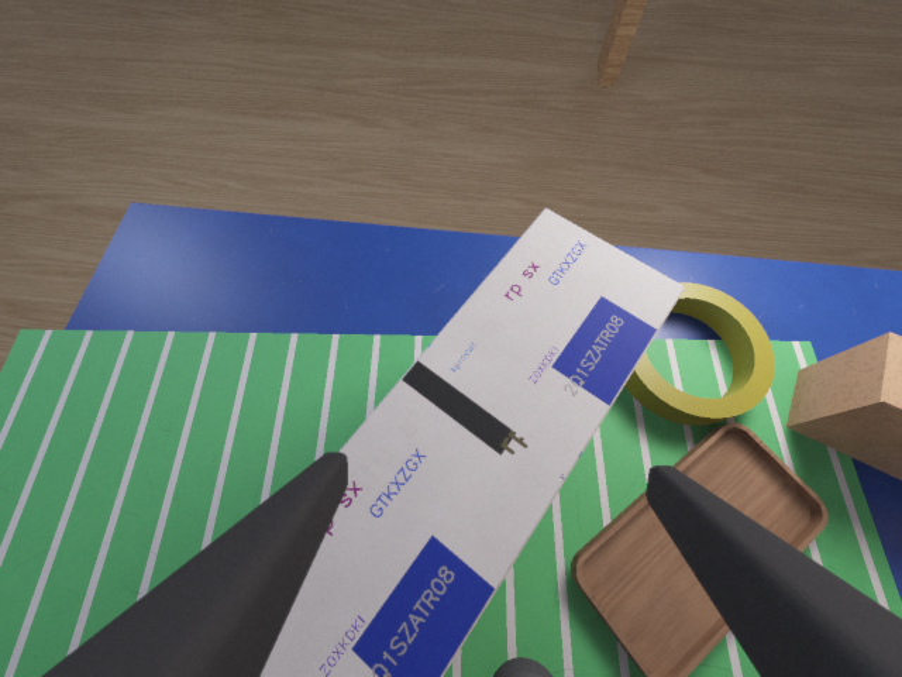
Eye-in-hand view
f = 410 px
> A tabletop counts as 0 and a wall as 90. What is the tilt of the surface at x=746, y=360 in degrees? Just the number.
90
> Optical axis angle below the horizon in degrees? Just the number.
67
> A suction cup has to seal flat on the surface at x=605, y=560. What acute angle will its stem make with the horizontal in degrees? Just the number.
90
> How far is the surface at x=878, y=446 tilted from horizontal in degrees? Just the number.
90
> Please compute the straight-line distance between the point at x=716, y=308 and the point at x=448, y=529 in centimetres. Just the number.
26.9
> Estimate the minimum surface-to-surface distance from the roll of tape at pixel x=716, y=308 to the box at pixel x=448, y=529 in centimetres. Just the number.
2.2
